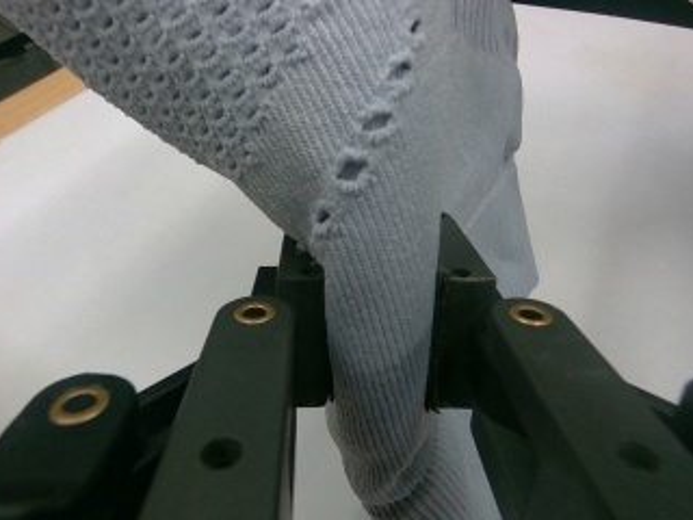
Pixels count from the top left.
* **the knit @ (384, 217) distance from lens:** 7.9 centimetres.
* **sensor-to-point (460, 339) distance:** 8.6 centimetres.
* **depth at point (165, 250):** 27.5 centimetres.
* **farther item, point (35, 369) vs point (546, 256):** Point (546, 256).
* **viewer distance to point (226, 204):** 29.9 centimetres.
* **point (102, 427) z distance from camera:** 5.5 centimetres.
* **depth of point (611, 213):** 28.3 centimetres.
